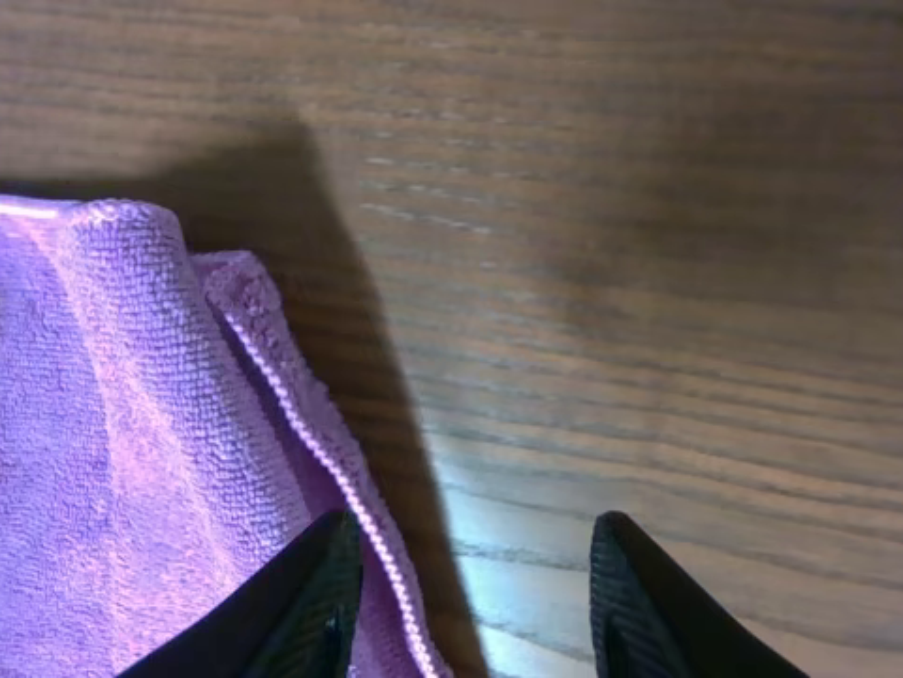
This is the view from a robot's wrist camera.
[INFO] the purple cloth @ column 117, row 449 left or right of hand: left
[INFO] TCP to the purple cloth @ column 117, row 449 along tool axis (mm): 76
